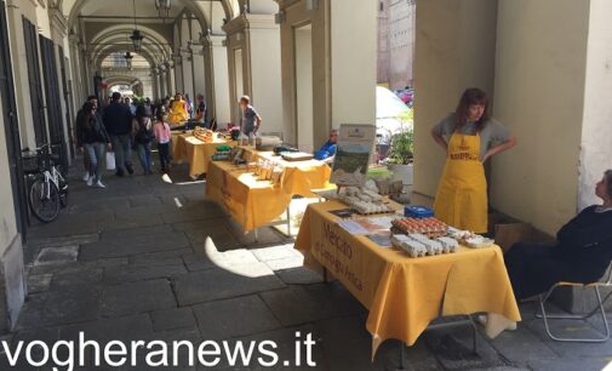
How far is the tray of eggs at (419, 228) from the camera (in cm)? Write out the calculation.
Edges: (391, 222), (448, 227)
Real size ≈ 36.1 cm
Apparent size = √((448 - 391)² + (227 - 222)²) = 57 px
Focal length ≈ 540 px
Depth = focal length × real size / apparent size = 540 × 36.1 / 57 = 342.0 cm
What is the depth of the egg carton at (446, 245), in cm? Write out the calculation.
Edges: (435, 240), (456, 240)
Real size ≈ 12.2 cm
Apparent size = 456 - 435 = 21 px
Depth = focal length × real size / apparent size = 540 × 12.2 / 21 = 313.7 cm
